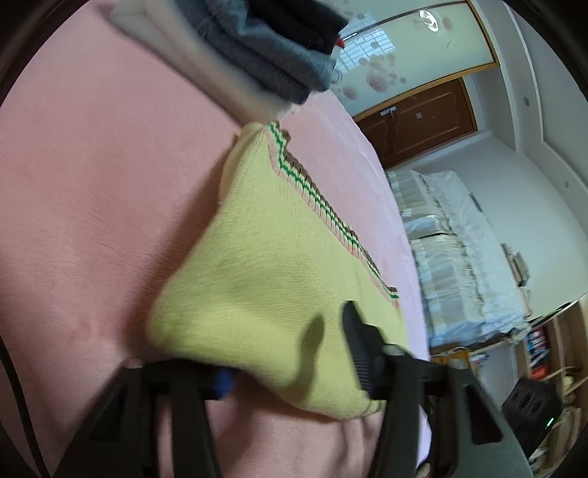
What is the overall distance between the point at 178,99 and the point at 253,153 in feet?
0.265

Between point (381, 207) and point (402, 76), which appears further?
point (402, 76)

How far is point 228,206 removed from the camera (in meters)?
0.090

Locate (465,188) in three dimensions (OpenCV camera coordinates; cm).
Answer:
(153.6, -55.5, 154.0)

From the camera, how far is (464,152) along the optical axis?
211.8 cm

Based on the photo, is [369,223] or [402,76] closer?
[369,223]

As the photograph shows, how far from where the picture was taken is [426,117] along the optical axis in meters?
2.050

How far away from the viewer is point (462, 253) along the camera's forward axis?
117.0 cm

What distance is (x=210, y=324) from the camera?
0.219 ft

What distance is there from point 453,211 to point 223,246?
72.22 inches

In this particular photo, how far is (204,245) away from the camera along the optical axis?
77 millimetres

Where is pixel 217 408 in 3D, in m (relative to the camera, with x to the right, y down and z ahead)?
(-0.034, 0.070, 0.078)

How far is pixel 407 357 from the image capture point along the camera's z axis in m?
0.070

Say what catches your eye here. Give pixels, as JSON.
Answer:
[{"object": "sweater", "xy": [279, 257]}]

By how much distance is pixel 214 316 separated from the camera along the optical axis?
7.0 centimetres

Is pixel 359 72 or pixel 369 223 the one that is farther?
pixel 359 72

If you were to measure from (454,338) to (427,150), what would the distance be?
2454 millimetres

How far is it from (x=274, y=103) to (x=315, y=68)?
0.156ft
